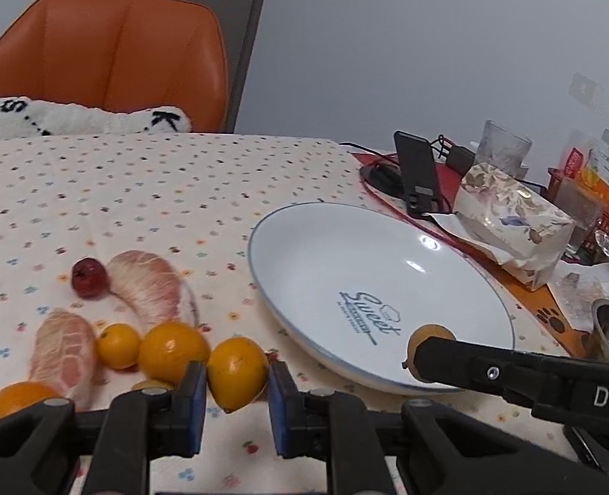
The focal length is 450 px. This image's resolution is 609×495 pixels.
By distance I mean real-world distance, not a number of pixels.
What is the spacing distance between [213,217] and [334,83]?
113.7 centimetres

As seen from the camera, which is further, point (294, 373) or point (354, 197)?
point (354, 197)

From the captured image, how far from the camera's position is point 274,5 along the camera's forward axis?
5.275 ft

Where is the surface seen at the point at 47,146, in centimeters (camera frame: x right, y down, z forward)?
(-27.8, -11.5, 42.7)

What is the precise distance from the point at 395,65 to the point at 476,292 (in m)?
0.990

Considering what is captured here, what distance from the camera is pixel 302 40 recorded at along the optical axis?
1494mm

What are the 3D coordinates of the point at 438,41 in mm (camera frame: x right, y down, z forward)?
(361, -528, 1041)

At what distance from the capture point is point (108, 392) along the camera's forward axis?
0.211m

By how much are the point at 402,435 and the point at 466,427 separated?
0.049ft

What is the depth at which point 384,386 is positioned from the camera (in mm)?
238

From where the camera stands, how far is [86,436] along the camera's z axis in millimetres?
84

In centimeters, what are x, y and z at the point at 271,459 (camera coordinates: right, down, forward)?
(-1.4, 10.8, 21.0)

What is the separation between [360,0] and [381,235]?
114.1 centimetres

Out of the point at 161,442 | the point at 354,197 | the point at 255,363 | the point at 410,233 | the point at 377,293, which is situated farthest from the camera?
the point at 354,197

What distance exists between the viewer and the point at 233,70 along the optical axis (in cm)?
179.4

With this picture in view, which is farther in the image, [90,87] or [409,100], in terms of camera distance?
[409,100]

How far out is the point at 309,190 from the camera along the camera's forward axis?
502mm

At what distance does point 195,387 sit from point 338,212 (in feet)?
0.934

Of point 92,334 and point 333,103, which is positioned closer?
point 92,334

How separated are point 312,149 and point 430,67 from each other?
65.4 centimetres

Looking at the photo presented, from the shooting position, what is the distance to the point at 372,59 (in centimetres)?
124.5

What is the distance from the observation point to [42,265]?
0.899ft

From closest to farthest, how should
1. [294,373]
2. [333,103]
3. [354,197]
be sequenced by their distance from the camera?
[294,373] → [354,197] → [333,103]
